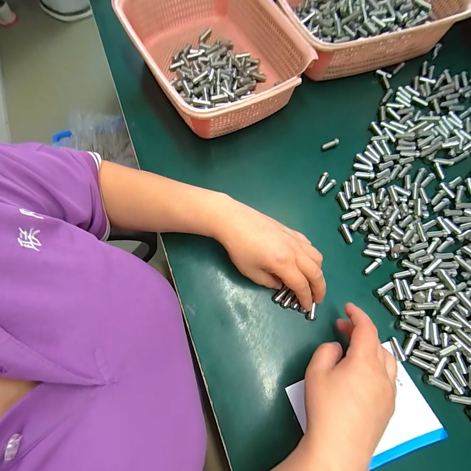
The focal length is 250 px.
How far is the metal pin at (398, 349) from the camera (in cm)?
29.5
